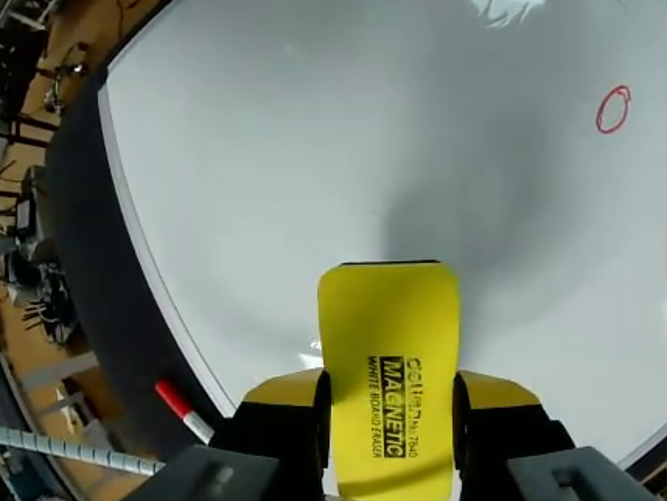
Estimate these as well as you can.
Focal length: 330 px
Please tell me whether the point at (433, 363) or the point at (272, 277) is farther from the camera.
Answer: Farther: the point at (272, 277)
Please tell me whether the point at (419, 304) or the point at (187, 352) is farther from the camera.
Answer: Farther: the point at (187, 352)
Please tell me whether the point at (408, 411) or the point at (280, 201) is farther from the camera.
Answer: Farther: the point at (280, 201)
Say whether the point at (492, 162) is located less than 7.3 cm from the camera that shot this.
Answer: No.
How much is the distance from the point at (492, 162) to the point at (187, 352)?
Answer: Just about 25.6 cm.
